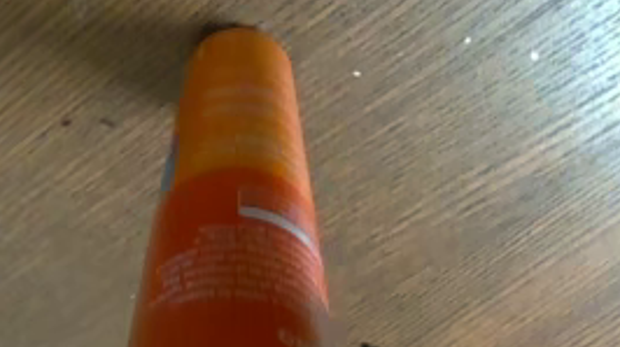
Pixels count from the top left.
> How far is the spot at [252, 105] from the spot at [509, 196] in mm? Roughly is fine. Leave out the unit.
103
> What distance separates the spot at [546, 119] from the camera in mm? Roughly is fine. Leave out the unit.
213
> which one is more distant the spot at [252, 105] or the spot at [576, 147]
spot at [576, 147]
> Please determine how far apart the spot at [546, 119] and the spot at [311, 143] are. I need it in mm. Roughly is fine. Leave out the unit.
63
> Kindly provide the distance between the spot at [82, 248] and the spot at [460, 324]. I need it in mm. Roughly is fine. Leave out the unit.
116
